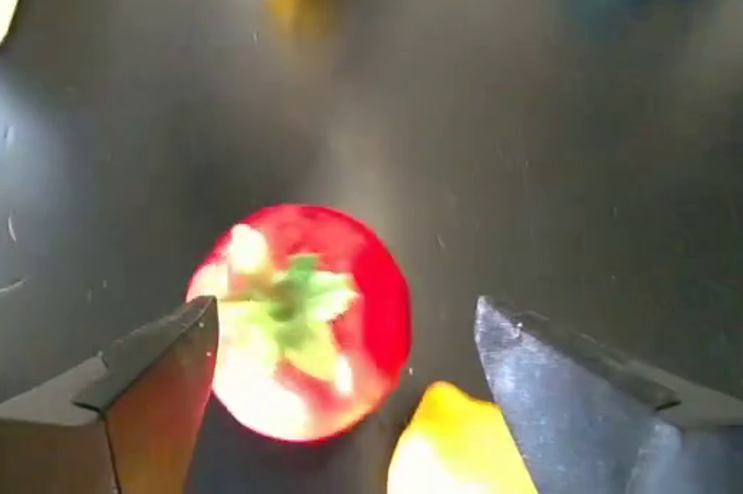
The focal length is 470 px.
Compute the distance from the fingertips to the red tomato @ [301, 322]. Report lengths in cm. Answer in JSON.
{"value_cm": 1.3}
